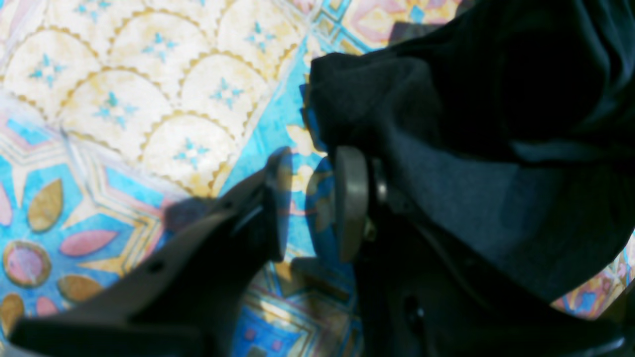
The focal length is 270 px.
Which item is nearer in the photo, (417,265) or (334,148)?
(417,265)

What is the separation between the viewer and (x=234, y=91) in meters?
0.108

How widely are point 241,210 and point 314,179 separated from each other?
1.76 inches

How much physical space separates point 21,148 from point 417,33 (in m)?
0.165

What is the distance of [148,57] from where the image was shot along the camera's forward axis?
0.099m

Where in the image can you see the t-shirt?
[471, 149]

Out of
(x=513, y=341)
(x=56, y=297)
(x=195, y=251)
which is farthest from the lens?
(x=56, y=297)

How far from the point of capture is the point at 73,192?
0.304 feet

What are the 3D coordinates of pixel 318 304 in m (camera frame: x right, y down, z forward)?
(-0.002, 0.056, 0.122)

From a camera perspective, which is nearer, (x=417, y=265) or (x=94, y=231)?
(x=417, y=265)

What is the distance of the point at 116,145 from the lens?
0.096 meters

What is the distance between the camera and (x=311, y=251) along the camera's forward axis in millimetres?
121

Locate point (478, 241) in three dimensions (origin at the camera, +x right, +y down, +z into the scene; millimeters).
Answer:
(78, 30, 133)

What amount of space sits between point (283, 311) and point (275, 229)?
50 millimetres

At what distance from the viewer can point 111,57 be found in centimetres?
9.5

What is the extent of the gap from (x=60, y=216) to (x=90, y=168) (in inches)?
0.75

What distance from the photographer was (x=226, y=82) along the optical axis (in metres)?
0.107

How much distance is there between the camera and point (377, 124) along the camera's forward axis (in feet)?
0.339
